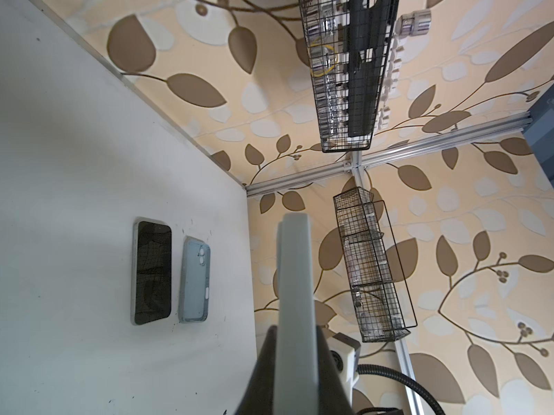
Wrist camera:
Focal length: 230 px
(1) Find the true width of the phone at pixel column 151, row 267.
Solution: 2.5 in
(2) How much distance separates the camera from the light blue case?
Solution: 18.3 in
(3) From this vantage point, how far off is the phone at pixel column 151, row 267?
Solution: 14.9 in
